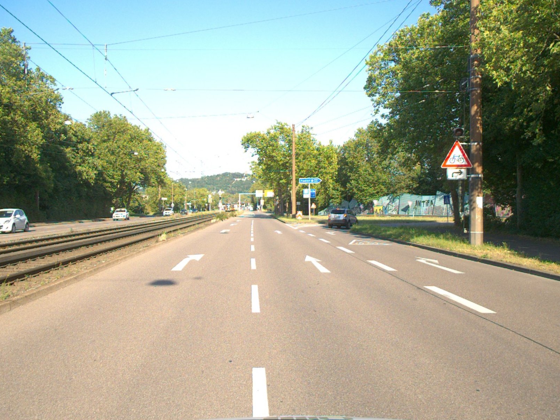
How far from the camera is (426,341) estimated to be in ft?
21.8

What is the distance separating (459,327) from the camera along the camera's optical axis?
7.51 m

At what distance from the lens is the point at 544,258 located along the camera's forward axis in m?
16.7

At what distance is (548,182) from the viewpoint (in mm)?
26742

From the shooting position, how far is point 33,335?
270 inches

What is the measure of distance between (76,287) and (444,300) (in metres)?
6.73

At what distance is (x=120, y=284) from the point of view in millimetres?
11340

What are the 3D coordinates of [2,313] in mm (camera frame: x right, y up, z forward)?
(-3861, -1375, 7851)

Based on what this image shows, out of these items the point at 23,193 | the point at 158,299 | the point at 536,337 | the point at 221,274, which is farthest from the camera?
the point at 23,193

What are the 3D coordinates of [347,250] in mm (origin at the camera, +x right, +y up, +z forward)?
(2486, -1422, 20941)

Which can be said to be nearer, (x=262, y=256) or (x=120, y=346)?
(x=120, y=346)

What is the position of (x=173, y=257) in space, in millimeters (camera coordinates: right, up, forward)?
(-3286, -1378, 17376)

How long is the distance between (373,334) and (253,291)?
12.7ft

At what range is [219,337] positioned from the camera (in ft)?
22.2

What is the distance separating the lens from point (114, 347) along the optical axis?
6231mm

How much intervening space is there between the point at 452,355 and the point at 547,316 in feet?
9.92

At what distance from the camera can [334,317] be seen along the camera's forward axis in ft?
26.5

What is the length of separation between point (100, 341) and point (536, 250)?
707 inches

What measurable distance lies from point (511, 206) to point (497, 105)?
30.4 ft

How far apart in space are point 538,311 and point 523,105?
1935cm

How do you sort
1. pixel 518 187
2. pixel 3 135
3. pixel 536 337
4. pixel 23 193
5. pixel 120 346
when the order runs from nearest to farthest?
pixel 120 346 < pixel 536 337 < pixel 518 187 < pixel 3 135 < pixel 23 193

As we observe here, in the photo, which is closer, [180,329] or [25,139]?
[180,329]

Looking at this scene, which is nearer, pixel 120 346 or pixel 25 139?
pixel 120 346
